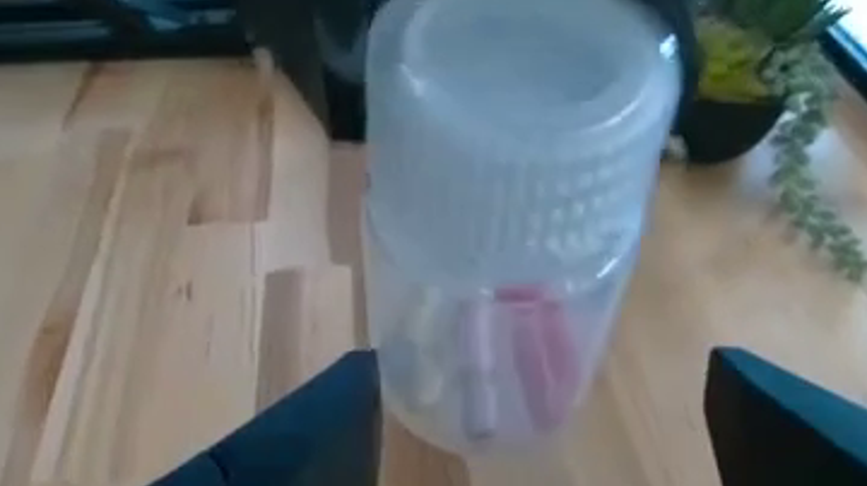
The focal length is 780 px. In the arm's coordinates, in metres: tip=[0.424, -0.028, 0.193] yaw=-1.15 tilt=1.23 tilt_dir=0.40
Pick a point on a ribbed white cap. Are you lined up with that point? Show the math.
Ribbed white cap: pixel (523, 147)
Going straight down, the gripper lands: below the image
Offset right in the image ≈ -0.009 m
Offset up in the image ≈ -0.005 m (as if seen from straight overhead; perspective puts the point's pixel above the landing spot)
Image right, in the arm's axes = (cos(yaw), sin(yaw)) = (cos(-1.15), sin(-1.15)) = (0.408, -0.913)
Image up, in the arm's axes = (-sin(yaw), cos(yaw)) = (0.913, 0.408)
Move = offset right * image right + offset up * image up = -0.009 * (0.408, -0.913) + (-0.005) * (0.913, 0.408) = (-0.008, 0.006) m
Goal = tip + move = (0.424, -0.028) + (-0.008, 0.006) = (0.416, -0.022) m
Length of the move = sqrt((-0.008)^2 + 0.006^2) = 0.010 m
Lined up (within 0.02 m)? 0.010 < 0.02, so yes
